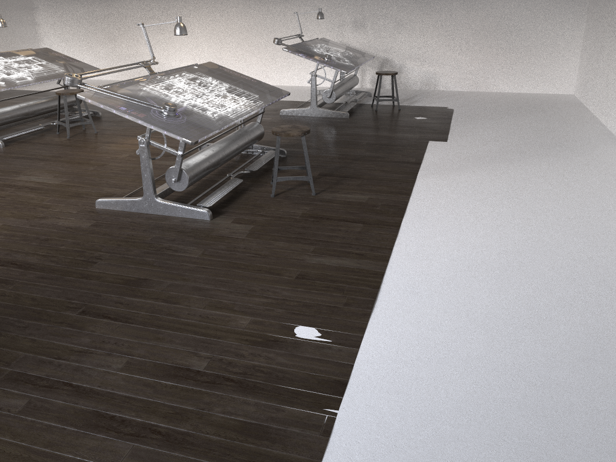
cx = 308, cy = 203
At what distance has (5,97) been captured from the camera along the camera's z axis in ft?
30.0

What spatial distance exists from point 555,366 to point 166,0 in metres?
9.76

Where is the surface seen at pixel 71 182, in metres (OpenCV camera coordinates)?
(-2.10, -0.18, 4.74)

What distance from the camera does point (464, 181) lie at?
4.62m

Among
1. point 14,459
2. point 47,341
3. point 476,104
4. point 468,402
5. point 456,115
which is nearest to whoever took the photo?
point 14,459

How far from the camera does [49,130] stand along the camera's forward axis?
6715 millimetres

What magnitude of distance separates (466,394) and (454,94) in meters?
7.34

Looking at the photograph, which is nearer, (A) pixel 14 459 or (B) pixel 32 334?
(A) pixel 14 459

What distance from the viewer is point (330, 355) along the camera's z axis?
7.85ft

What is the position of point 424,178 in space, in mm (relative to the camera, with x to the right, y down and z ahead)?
(1030, -214, 4716)

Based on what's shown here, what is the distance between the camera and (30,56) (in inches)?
276

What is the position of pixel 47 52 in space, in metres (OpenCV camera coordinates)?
(-3.60, -2.09, 7.36)

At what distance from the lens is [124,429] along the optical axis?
1.99m

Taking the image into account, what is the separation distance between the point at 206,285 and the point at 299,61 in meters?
7.45

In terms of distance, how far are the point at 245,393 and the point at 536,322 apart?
146 centimetres

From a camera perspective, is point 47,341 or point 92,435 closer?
point 92,435

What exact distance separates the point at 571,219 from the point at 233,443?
9.74ft

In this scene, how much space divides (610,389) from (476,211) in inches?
76.7

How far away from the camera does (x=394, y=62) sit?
929 cm

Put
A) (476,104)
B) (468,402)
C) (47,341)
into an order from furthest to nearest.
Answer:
1. (476,104)
2. (47,341)
3. (468,402)

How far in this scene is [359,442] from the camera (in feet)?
6.31

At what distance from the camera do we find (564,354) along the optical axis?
2377mm

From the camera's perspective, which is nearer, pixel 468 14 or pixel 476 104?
pixel 476 104
